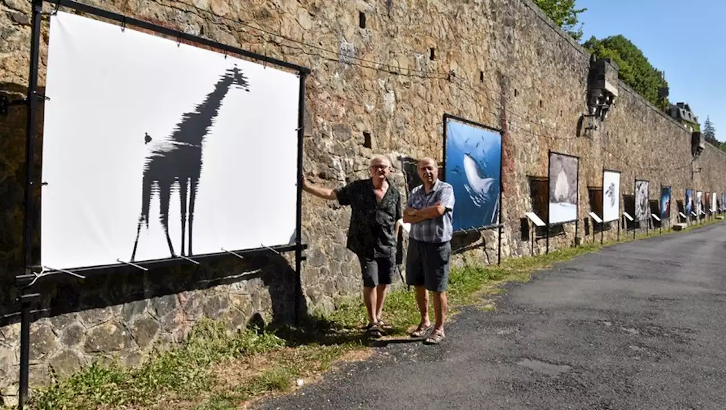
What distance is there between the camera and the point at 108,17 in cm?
350

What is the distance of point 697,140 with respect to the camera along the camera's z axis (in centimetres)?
3191

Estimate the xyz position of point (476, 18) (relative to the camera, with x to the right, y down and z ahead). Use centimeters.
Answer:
(206, -340, 957)

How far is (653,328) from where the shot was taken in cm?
549

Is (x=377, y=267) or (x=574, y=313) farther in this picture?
(x=574, y=313)

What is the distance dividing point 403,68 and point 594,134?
36.6ft

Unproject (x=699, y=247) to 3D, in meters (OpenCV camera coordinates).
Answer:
(9.90, 1.25, 15.45)

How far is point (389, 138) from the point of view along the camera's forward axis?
23.2 feet

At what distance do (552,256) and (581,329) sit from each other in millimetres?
6942

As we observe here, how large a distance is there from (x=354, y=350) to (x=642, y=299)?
4.55 m

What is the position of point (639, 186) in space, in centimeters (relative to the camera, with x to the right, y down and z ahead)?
(1134, -74, 2152)

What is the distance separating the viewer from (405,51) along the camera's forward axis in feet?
24.6

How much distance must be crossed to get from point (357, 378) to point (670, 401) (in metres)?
2.15

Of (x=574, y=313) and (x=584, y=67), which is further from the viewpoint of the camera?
(x=584, y=67)

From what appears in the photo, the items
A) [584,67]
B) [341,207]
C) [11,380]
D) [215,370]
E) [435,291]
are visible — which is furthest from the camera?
[584,67]

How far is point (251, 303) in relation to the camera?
486cm

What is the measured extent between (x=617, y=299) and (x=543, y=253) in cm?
553

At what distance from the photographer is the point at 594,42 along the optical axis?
44094mm

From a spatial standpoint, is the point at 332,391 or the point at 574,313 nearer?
the point at 332,391

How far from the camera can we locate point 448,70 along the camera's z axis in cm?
866

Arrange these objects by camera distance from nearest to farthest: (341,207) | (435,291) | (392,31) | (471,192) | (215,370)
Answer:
(215,370) < (435,291) < (341,207) < (392,31) < (471,192)

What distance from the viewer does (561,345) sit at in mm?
4824

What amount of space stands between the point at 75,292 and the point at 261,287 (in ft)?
5.77
